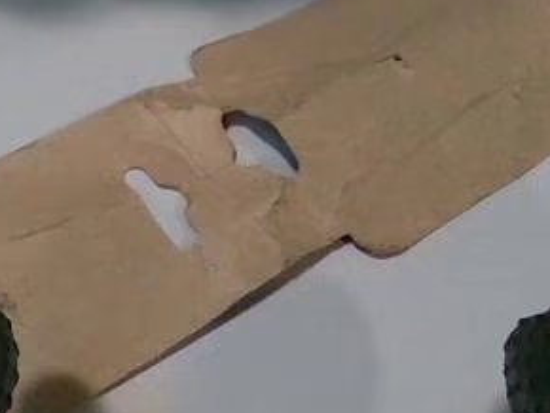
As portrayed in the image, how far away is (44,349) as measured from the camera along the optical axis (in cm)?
11.9

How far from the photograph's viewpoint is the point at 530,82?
0.546 ft

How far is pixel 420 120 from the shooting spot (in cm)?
15.6

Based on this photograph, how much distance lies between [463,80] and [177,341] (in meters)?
0.083

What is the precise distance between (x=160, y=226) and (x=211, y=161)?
1.8 cm

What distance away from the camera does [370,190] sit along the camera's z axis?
147 mm

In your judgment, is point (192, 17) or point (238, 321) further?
point (192, 17)

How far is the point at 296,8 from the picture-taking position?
0.589 ft

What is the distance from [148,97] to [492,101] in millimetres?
70

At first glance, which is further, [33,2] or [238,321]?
[33,2]

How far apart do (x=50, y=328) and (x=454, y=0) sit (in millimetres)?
117

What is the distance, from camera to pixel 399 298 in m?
0.134

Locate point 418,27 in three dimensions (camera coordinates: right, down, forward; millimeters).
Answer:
(31, -39, 174)

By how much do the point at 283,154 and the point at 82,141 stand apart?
39 millimetres

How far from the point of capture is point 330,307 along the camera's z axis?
5.15 inches

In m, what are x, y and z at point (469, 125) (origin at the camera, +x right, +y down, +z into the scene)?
(0.039, -0.016, 0.158)

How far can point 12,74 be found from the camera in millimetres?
154

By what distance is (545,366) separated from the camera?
92 mm

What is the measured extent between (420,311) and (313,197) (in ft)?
0.094

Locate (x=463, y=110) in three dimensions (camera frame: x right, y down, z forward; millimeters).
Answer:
(38, -19, 159)
